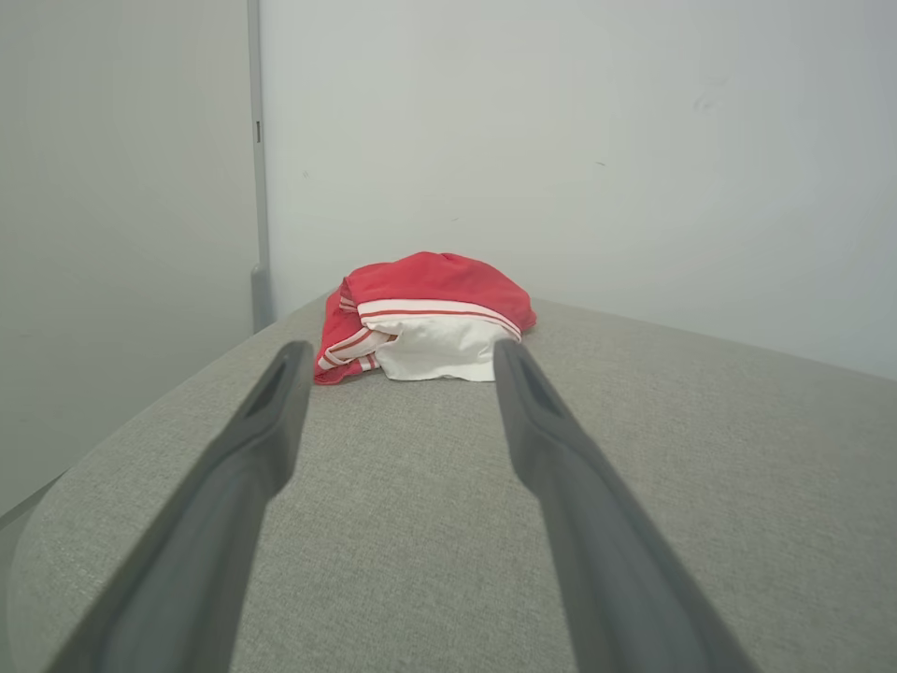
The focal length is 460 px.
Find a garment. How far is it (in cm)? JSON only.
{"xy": [423, 309], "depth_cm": 38.0}
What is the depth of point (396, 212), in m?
0.81
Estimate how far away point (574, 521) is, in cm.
6.4
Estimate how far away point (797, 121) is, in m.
0.55
